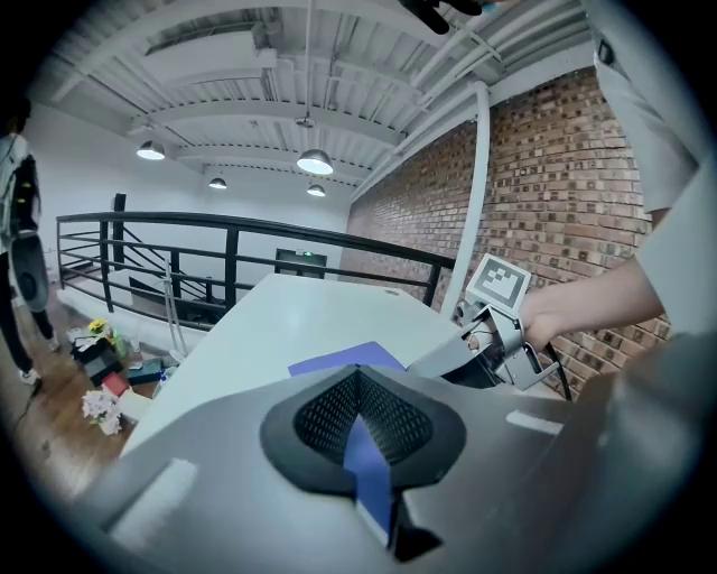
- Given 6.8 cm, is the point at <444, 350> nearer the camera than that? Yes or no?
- No
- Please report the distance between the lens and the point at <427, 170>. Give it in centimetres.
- The depth is 166.5 cm.
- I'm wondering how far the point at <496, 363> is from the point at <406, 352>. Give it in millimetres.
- Straight line: 153 mm.
